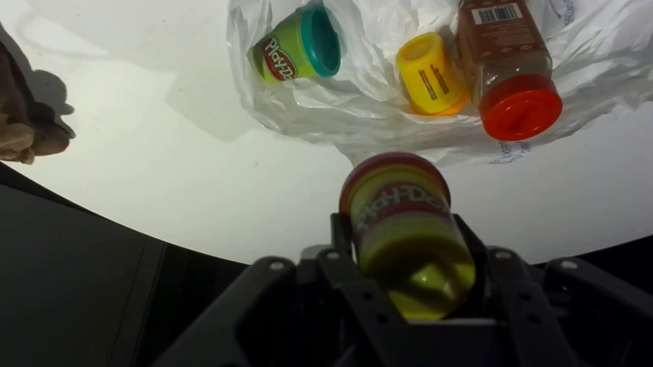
What's nearer the camera in this picture, the spot at (524, 257) or the red lid located at (398, 158)?
A. the red lid located at (398, 158)
B. the spot at (524, 257)

A. the red lid located at (398, 158)

Say the depth of the spot at (176, 272).
A. 1167 mm
B. 11173 mm
C. 2479 mm
D. 5262 mm

C. 2479 mm

Distance of the spot at (176, 272) relative to the red lid located at (398, 158)?
A. 4979 mm
B. 2598 mm

B. 2598 mm

Find the distance between the spot at (188, 213) and the camera.
A. 584 mm
B. 282 mm
C. 406 mm

A. 584 mm

How far back from the lens is the spot at (533, 50)?
A. 153 mm
B. 66 mm
C. 101 mm
D. 232 mm

D. 232 mm

Estimate the distance from the camera to the spot at (192, 270).
A. 2580 mm
B. 1568 mm

A. 2580 mm

Would the spot at (344, 77) be more than 500 mm from the camera in this shot?
A. No
B. Yes

A. No

Check whether the distance from the camera to the spot at (530, 195) is below 300 mm.
A. Yes
B. No

B. No

